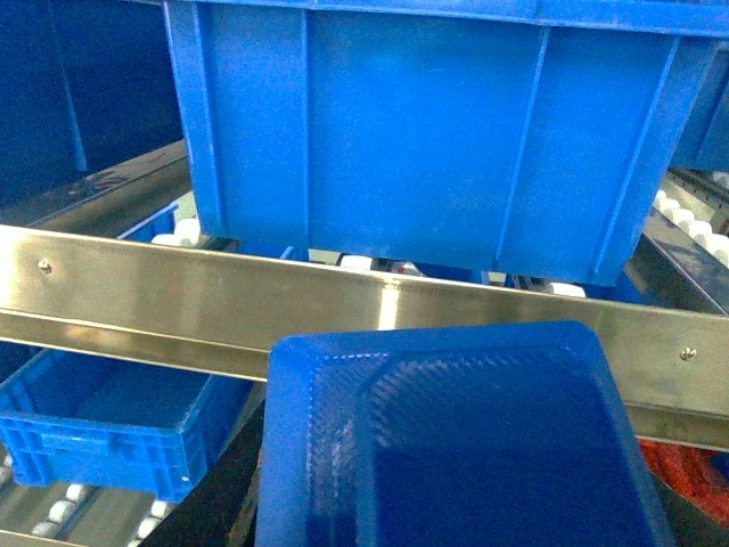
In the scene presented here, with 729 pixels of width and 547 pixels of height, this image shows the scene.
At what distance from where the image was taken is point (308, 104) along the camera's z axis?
11.00 inches

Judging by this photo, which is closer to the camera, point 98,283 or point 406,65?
point 406,65

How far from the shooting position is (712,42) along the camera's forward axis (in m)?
0.239

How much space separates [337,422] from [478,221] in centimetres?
25.5

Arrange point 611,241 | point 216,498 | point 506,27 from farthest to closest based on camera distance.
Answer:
point 611,241 → point 506,27 → point 216,498

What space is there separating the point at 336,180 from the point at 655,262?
0.252 metres

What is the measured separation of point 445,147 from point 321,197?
3.46 inches

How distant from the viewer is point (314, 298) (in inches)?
10.80

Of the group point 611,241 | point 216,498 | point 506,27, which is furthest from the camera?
point 611,241

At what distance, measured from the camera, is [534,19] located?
0.230m

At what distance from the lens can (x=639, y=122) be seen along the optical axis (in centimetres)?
26.1

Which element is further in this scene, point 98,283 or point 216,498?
point 98,283

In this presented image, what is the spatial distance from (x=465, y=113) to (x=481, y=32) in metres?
0.043

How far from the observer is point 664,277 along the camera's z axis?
13.64 inches

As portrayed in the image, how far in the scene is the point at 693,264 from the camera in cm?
34.2

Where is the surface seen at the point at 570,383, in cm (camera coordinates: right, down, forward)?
(2.8, 1.4, 6.6)

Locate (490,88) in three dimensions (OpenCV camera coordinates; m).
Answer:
(0.066, -0.112, 0.260)

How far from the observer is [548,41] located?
0.243 m

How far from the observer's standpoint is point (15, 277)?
0.994 feet

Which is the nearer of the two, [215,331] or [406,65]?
[406,65]

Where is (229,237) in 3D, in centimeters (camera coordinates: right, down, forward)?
(-10.5, -3.4, 33.3)

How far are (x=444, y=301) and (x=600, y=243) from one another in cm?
12.3

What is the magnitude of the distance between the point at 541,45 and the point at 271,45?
5.91 inches
